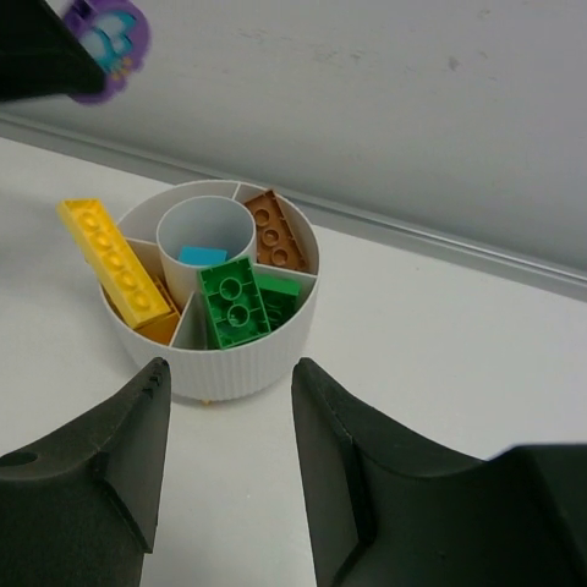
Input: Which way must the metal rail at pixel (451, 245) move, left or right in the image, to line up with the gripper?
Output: Left.
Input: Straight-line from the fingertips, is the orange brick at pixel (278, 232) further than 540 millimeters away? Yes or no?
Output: No.
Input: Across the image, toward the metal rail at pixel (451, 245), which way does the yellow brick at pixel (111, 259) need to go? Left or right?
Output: Right.
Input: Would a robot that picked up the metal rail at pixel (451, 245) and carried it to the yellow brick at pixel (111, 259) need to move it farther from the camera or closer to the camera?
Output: Closer.
